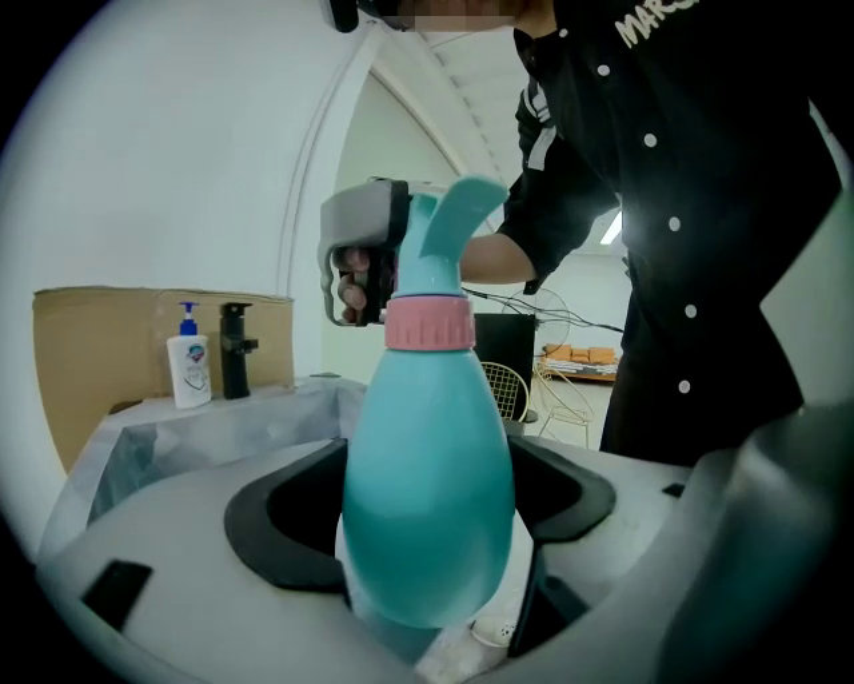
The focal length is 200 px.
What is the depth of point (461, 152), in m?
1.612
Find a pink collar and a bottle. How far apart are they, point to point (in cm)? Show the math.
Pink collar: pixel (430, 325), depth ≈ 7.8 cm
Bottle: pixel (427, 442), depth ≈ 6.9 cm
Gap in the image plane ≈ 4.3 cm
Depth gap = 7.8 − 6.9 = 0.9 cm
Straight-line distance = √(gap in the image plane² + depth gap²) = √(4.3² + 0.9²) = 4.4 cm
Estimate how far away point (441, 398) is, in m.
0.074
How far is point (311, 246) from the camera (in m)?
0.492
